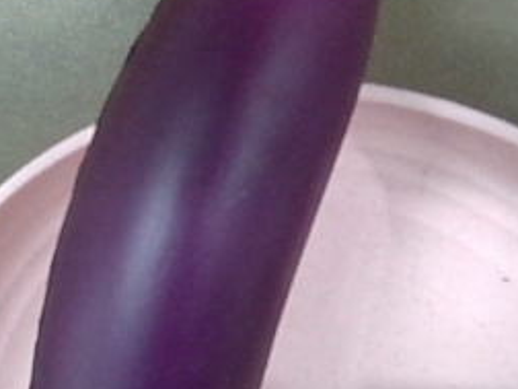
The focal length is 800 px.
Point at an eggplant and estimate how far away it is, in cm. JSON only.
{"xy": [229, 105], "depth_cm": 11.0}
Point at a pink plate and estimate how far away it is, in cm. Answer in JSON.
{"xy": [516, 383], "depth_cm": 17.3}
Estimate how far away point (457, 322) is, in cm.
17.3
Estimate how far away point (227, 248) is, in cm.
11.2
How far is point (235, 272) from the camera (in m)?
0.114
